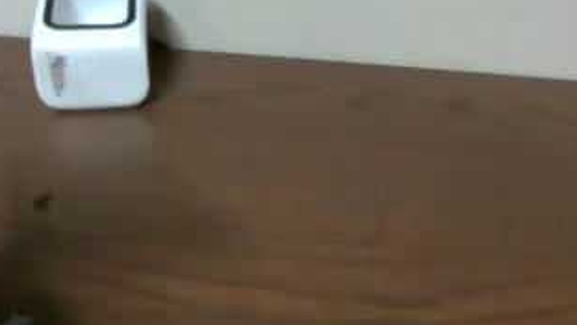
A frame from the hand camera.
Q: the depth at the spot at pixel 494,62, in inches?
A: 22.8 in
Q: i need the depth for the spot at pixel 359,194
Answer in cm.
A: 41.5 cm
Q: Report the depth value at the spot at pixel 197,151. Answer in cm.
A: 45.8 cm
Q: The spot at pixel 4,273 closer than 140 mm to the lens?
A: no
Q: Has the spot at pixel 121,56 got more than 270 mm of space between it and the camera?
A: yes
